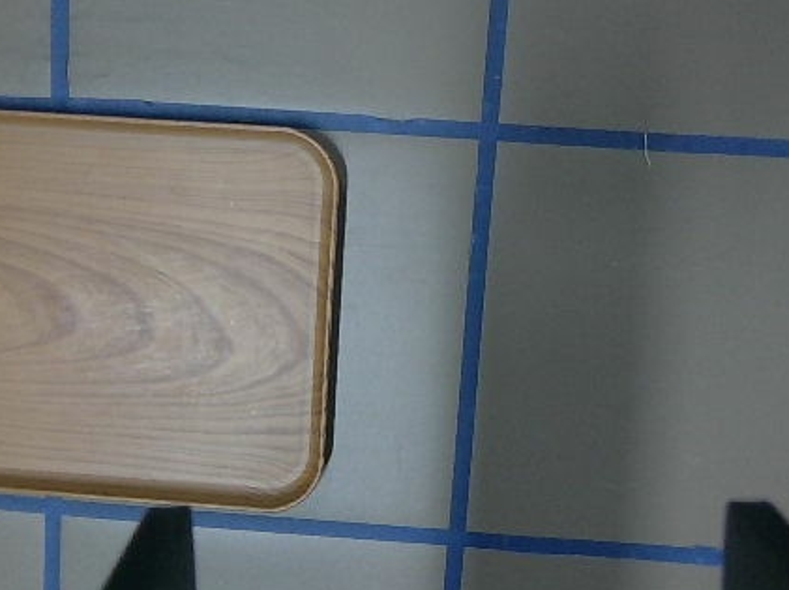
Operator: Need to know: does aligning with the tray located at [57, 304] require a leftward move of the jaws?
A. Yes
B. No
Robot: A.
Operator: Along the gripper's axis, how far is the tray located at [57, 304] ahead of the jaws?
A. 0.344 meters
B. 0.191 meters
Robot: A.
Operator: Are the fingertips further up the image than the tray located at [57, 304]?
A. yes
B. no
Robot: B.
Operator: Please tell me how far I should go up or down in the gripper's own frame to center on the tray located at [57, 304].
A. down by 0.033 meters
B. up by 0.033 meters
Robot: A.
